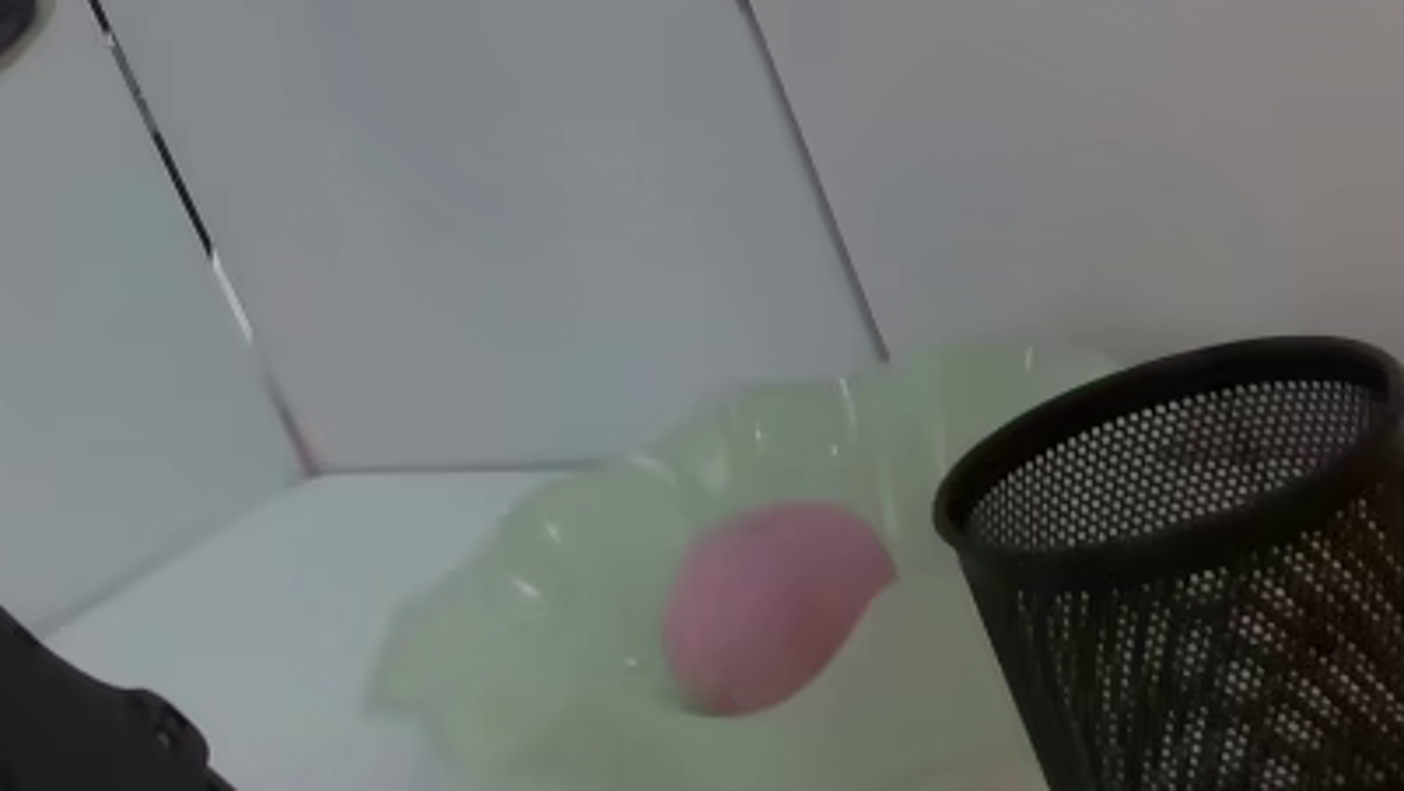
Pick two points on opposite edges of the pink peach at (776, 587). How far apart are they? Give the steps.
Physical size ≈ 6.6 cm
Opposite edges: (680, 684), (853, 511)
Apparent size = √((853 − 680)² + (684 − 511)²) = 245 px
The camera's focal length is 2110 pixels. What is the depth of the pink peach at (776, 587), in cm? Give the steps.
Distance from the camera = focal length × physical size / apparent size = 2110 × 6.6 / 245 = 56.8 cm
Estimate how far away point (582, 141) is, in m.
0.76
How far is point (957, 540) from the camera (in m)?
0.36
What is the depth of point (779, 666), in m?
0.55
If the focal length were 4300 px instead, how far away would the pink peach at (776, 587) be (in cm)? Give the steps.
Distance from the camera = focal length × physical size / apparent size = 4300 × 6.6 / 245 = 115.8 cm
